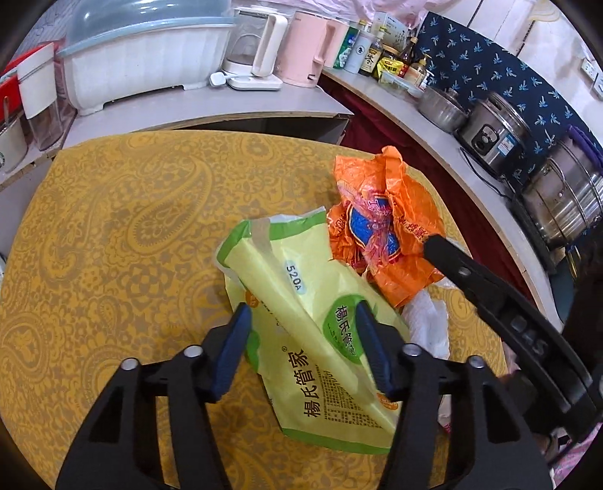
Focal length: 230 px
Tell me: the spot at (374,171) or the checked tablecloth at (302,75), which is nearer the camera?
no checked tablecloth visible
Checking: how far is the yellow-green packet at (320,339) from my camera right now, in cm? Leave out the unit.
9.0
